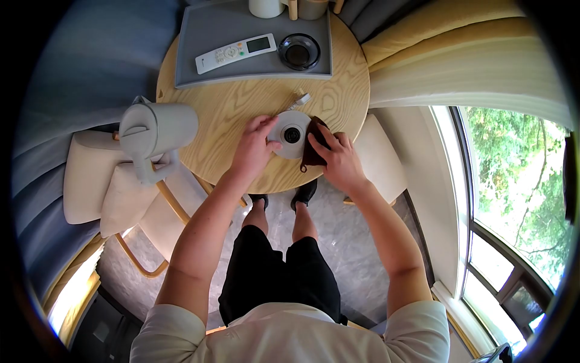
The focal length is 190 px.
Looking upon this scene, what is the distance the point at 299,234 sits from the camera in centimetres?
93.2

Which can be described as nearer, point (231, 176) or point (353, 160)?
point (231, 176)

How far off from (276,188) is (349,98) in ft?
1.009

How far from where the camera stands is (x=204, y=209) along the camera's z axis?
1.093 ft

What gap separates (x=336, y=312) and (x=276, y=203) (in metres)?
0.892

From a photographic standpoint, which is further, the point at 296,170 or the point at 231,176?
the point at 296,170

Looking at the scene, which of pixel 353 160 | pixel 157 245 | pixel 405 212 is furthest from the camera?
pixel 405 212

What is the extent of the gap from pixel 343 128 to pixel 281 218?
39.30 inches

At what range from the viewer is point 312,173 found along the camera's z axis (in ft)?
1.603

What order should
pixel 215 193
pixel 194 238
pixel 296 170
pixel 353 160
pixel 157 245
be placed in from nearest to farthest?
pixel 194 238 → pixel 215 193 → pixel 353 160 → pixel 296 170 → pixel 157 245

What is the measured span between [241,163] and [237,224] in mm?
1124

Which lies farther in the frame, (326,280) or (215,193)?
(326,280)

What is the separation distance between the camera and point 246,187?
1.202 feet

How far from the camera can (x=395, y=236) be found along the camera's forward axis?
33.9cm

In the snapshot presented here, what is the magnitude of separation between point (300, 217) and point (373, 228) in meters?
0.739

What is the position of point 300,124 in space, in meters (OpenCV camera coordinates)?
(0.013, -0.132, 0.428)

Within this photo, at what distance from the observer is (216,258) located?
32.9 centimetres

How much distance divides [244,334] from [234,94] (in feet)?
1.633

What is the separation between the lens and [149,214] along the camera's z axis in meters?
0.787

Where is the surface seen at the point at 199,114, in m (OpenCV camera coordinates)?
(-0.243, -0.163, 0.403)

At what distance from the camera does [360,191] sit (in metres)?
0.382

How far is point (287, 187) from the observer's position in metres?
0.498

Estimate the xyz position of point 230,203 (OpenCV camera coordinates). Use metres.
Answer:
(-0.127, 0.046, 0.348)
